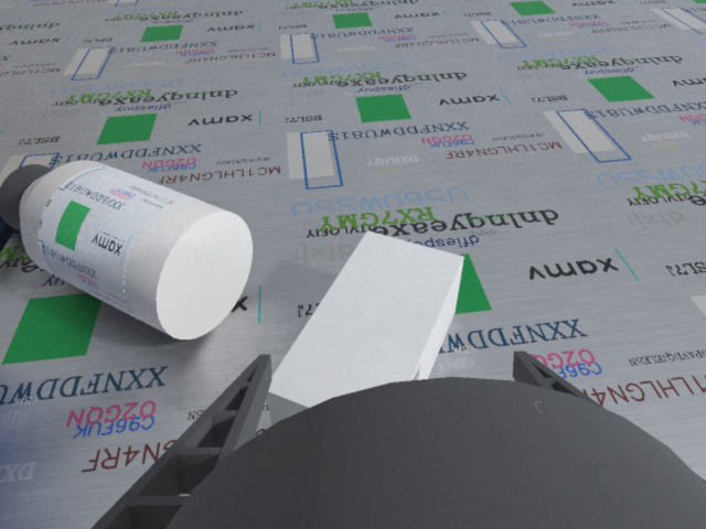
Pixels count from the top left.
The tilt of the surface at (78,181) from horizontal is 4 degrees.
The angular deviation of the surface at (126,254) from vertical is 47 degrees.
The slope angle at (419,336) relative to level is 0 degrees.
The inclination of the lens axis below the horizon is 44 degrees.
